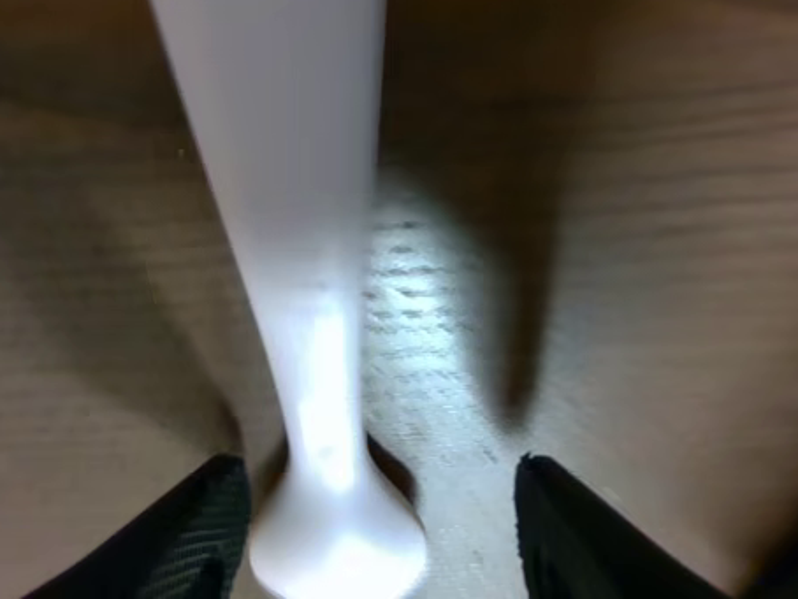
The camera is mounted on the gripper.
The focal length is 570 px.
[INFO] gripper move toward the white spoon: 9 millimetres to the left / 70 millimetres up / 12 millimetres back
